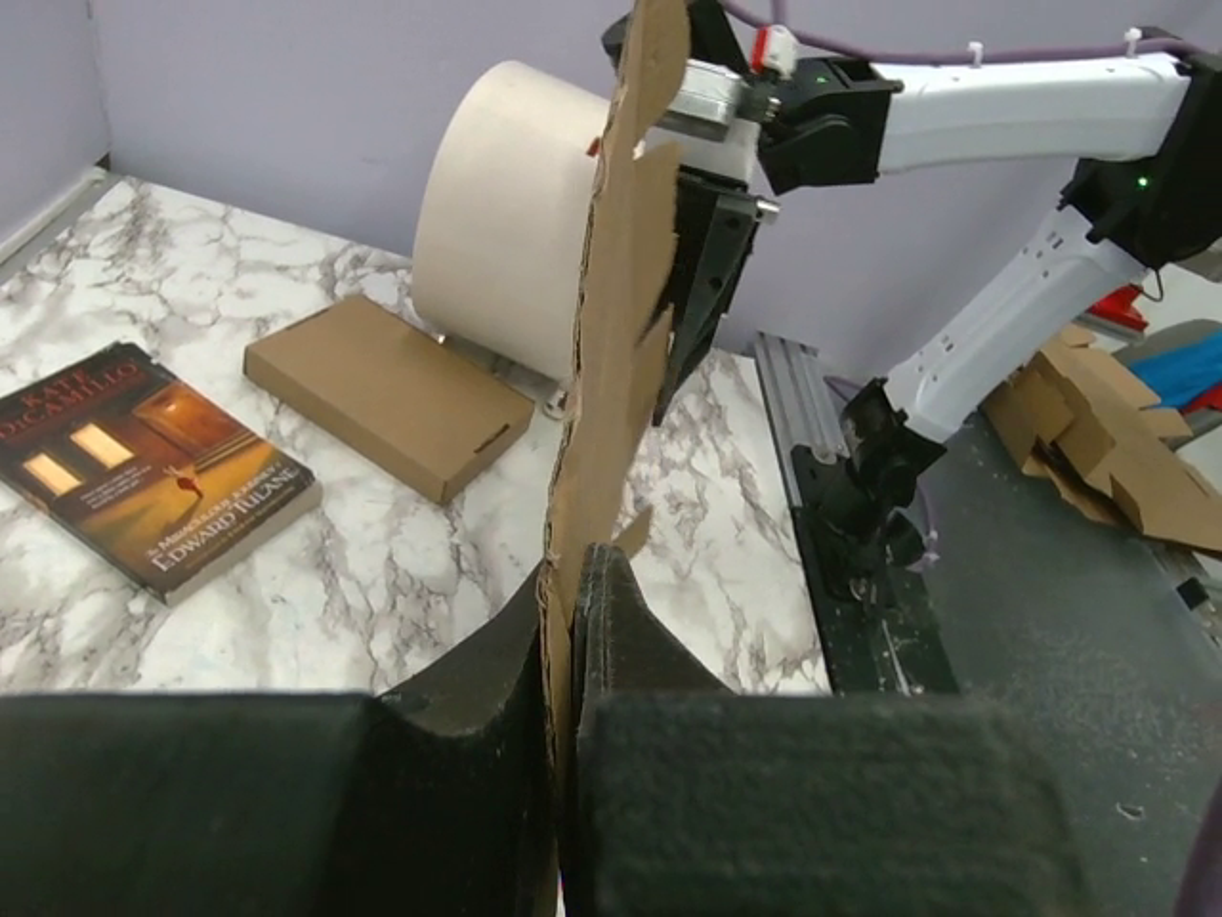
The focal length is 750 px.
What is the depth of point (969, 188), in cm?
81.6
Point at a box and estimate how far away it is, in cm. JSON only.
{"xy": [409, 402], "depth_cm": 61.3}
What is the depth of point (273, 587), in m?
0.493
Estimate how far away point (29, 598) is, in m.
0.435
